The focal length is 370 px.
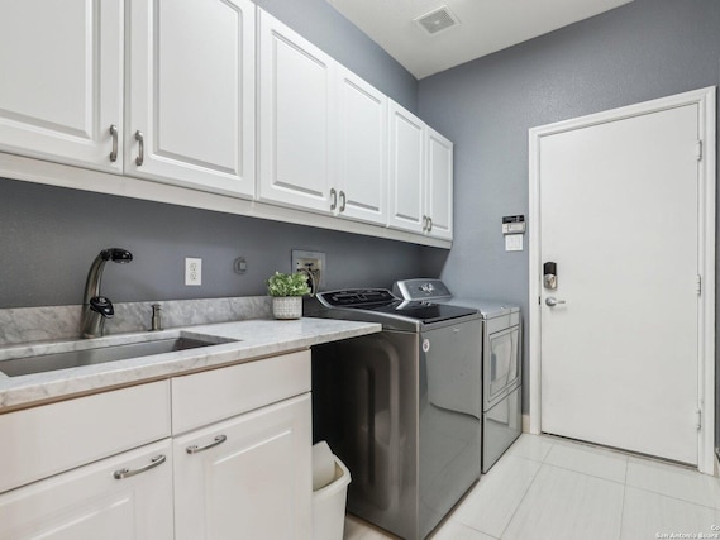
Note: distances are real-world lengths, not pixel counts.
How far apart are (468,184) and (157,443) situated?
269cm

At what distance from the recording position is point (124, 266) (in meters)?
1.37

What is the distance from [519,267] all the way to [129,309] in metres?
2.41

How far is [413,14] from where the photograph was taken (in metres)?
2.36

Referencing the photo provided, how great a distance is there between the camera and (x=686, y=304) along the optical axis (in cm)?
215

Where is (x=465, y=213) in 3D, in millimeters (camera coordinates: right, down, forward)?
(831, -452, 2945)

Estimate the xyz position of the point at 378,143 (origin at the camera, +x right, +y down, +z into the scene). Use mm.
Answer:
(107, -717, 2104)

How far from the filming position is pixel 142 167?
1.12 metres

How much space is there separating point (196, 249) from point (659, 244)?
8.44ft

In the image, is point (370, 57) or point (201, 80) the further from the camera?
point (370, 57)

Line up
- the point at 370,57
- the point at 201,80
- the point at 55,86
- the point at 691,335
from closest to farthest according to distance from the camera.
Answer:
the point at 55,86 → the point at 201,80 → the point at 691,335 → the point at 370,57

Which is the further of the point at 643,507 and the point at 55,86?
the point at 643,507

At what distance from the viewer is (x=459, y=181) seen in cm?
298

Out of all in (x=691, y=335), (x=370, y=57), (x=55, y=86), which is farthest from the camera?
(x=370, y=57)

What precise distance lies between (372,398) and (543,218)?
182 cm

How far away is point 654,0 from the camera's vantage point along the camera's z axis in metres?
2.25

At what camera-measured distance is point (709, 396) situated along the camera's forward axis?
2.07 meters

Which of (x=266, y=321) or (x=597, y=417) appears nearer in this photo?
(x=266, y=321)

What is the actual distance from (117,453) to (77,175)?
739 millimetres

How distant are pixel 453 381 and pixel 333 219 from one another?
3.21 ft

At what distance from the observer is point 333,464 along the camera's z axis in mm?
1509

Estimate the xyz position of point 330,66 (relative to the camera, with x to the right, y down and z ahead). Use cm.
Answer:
(-14, -98, 178)

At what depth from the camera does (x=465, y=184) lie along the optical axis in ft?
9.67
